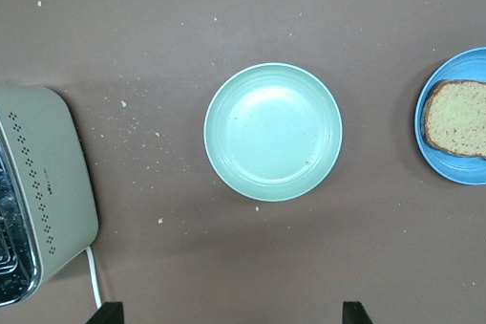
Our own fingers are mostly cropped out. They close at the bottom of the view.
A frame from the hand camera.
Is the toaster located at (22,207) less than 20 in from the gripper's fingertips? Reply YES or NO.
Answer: YES
